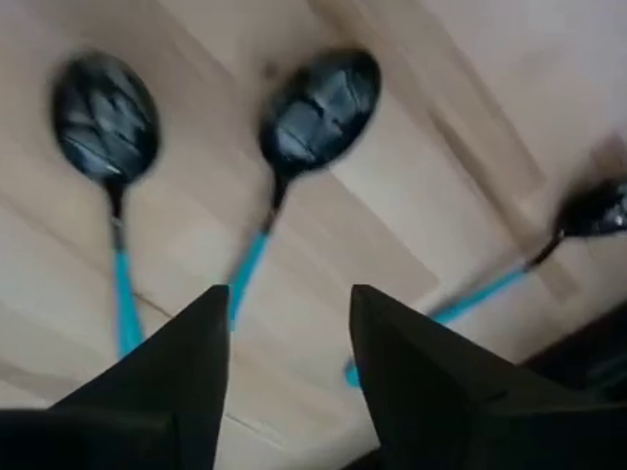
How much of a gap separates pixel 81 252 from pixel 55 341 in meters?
0.052

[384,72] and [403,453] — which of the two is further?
[384,72]

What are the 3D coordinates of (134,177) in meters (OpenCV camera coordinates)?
(-0.061, -0.020, 0.157)

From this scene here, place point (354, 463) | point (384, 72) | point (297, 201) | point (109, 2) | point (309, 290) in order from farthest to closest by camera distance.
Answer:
point (354, 463) > point (309, 290) > point (297, 201) > point (384, 72) > point (109, 2)

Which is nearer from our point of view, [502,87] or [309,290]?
[502,87]

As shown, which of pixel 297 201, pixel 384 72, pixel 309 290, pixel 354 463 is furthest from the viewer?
pixel 354 463

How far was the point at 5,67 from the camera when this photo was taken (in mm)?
135

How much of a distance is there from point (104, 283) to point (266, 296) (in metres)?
0.068

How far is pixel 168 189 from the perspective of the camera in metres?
0.170

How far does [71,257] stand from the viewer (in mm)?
178

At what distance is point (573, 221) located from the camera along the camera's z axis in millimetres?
209

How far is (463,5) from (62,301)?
0.184 meters

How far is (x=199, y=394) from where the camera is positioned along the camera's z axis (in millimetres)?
65

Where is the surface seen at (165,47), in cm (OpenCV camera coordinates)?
(-4.5, -5.8, 14.2)

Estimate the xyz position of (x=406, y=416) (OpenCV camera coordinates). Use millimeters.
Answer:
(15, 31, 84)

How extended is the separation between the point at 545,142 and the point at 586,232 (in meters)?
0.047

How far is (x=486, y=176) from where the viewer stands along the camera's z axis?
192mm

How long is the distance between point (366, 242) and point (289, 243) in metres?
0.032

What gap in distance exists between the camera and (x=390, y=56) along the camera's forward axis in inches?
6.21

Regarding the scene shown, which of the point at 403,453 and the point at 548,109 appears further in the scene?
the point at 548,109

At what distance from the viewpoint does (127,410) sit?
0.053m

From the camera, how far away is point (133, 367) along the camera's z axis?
0.064m

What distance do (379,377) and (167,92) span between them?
0.110 metres
